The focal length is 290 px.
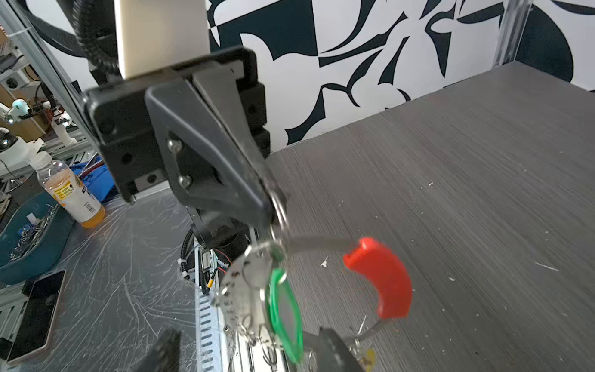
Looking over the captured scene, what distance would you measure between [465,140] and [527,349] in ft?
1.22

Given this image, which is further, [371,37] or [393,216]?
[371,37]

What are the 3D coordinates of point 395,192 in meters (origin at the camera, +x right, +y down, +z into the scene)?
(0.177, 0.010, 0.583)

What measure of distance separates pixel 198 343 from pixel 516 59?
0.96 meters

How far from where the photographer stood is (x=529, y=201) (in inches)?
20.74

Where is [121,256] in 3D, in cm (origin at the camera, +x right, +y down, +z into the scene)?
(-38.2, 14.2, 57.4)

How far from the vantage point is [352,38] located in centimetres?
69.7

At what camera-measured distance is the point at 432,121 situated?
0.70 m

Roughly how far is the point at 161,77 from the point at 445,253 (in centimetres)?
47.7

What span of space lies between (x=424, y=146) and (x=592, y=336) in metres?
0.36

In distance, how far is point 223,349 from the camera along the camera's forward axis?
42.5cm

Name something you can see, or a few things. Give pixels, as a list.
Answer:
- keys [242,296]

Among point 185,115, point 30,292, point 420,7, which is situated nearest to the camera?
point 185,115

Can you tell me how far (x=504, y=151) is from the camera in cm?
60.8

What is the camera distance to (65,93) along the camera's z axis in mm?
529

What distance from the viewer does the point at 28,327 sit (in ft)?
1.59

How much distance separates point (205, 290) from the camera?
48.5cm
